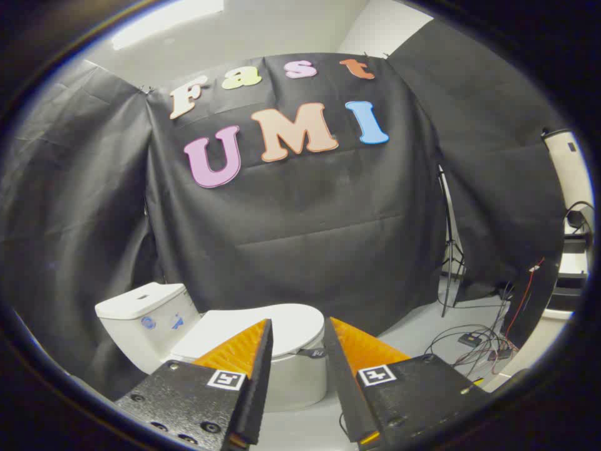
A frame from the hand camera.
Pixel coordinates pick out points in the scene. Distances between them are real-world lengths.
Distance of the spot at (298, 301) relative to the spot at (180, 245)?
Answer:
599mm.
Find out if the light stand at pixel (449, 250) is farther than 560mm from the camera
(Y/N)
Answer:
Y.
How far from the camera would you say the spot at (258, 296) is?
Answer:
805mm.
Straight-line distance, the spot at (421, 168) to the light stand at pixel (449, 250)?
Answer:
570mm.
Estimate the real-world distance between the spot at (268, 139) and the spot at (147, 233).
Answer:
705mm.
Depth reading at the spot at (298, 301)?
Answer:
811mm.
